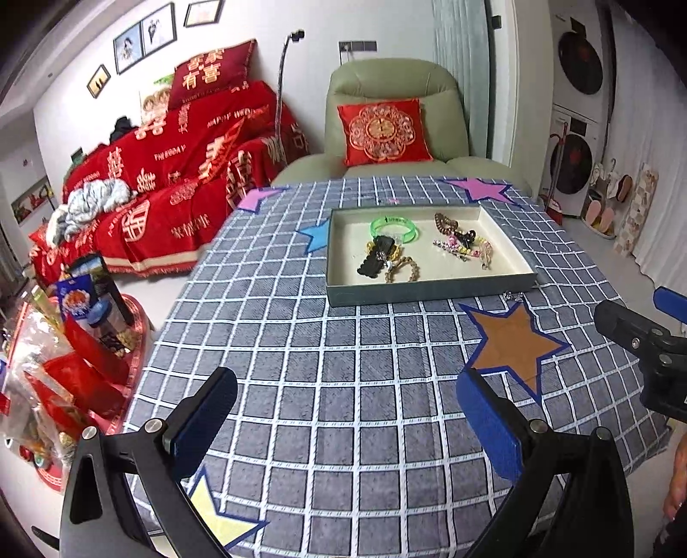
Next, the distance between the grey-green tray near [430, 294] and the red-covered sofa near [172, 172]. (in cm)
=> Roughly 189.4 cm in a straight line.
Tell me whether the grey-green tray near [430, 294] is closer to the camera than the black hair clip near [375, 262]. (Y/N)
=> Y
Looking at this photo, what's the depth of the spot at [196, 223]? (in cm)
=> Depth: 111.3 cm.
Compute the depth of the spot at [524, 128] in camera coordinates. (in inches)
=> The camera is 37.0 in from the spot at [524, 128].
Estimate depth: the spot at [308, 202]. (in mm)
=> 572 mm from the camera.
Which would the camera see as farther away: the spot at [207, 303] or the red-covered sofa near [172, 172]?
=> The red-covered sofa near [172, 172] is farther.
